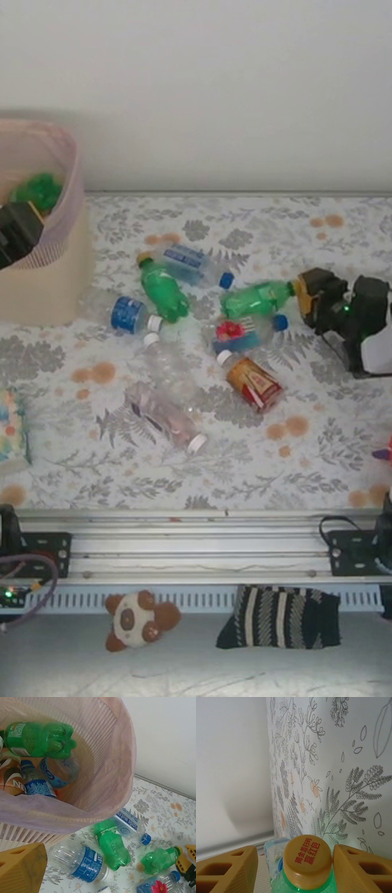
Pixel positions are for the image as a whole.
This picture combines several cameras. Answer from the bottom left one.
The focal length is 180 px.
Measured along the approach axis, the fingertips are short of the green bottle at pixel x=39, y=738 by 21.3 cm.
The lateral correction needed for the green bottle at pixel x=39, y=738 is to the left.
